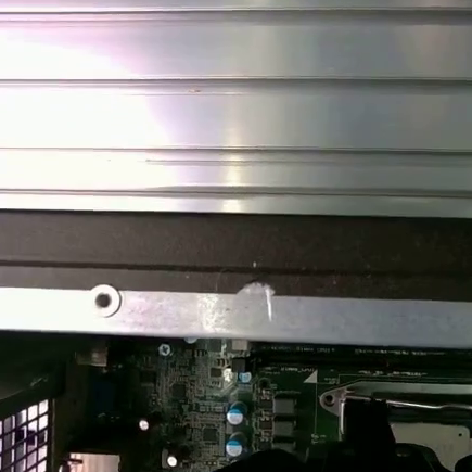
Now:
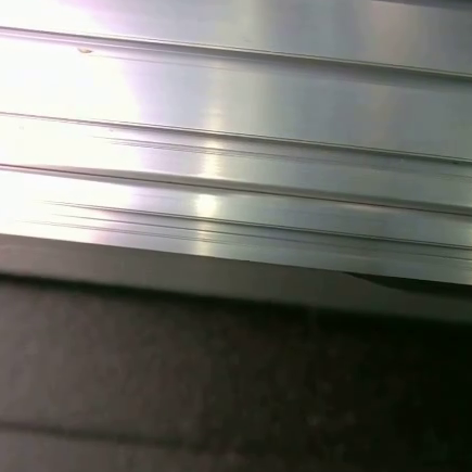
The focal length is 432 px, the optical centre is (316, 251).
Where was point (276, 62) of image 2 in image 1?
[335, 82]
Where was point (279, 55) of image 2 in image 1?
[337, 77]
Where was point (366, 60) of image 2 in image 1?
[408, 74]
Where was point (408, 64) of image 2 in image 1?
[443, 74]
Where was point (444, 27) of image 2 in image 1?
[470, 42]
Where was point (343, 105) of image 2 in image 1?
[392, 113]
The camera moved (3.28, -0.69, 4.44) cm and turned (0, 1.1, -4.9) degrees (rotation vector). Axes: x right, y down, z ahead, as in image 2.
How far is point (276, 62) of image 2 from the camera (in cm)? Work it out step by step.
Match in image 1: (335, 82)
Lens distortion: small
Without the rotation = (335, 82) rotated by (0, -1.1, 4.9) degrees = (341, 84)
Shift in x = 341 − 276 = 65 px
Pixels from centre = 341 − 316 = 25 px
Depth = (focal length × move right − pixels from centre × move ahead) ÷ shift = (432 × 3.28 − 25 × 4.44) ÷ 65 = (1416.96 − 111) ÷ 65 = 1305.96 ÷ 65 = 20.1 cm
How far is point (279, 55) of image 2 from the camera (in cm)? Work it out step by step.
Match in image 1: (337, 77)
Lens distortion: small
Without the rotation = (337, 77) rotated by (0, -1.1, 4.9) degrees = (343, 79)
Shift in x = 343 − 279 = 64 px
Pixels from centre = 343 − 316 = 27 px
Depth = (focal length × move right − pixels from centre × move ahead) ÷ shift = (432 × 3.28 − 27 × 4.44) ÷ 64 = (1416.96 − 119.88) ÷ 64 = 1297.08 ÷ 64 = 20.3 cm
